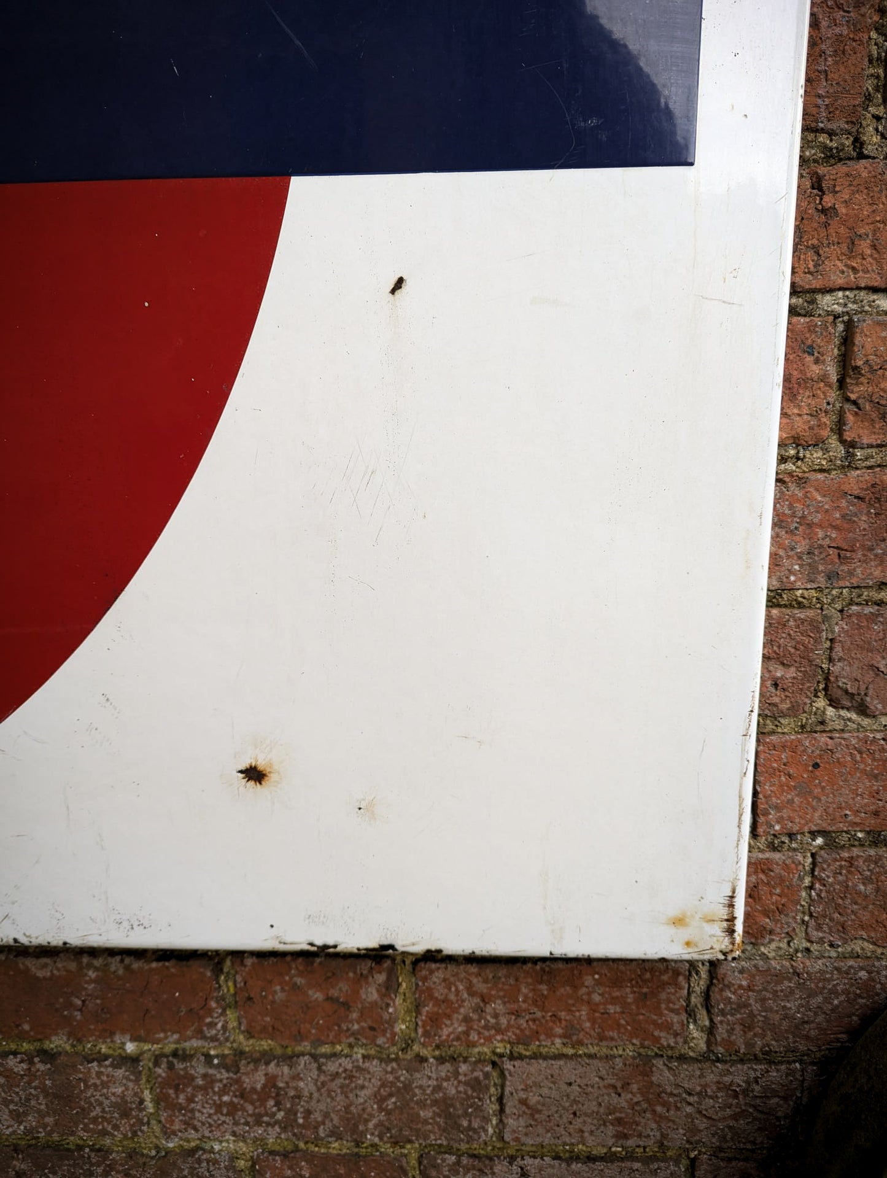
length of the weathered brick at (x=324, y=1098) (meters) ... 0.220
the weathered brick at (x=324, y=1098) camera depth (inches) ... 21.9
